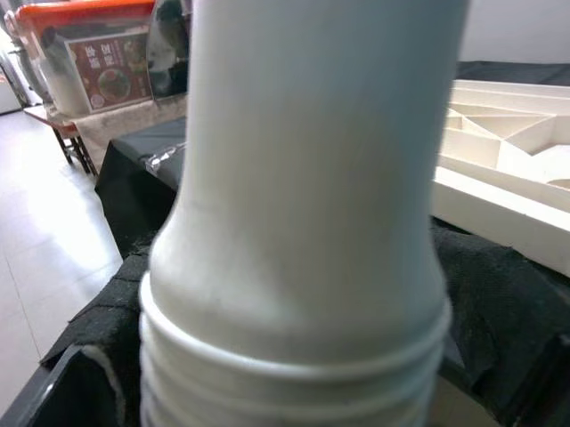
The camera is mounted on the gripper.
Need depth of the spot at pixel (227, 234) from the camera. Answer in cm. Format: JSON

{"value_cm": 6.7}

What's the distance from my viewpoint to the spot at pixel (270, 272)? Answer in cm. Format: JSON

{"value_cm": 6.6}

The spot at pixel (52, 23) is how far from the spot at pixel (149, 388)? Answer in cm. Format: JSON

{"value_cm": 110.7}

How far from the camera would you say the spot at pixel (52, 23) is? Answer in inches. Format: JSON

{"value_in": 34.8}

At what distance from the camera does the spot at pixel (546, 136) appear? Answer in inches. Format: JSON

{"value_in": 16.4}

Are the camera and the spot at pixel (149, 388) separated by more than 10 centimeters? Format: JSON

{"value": false}

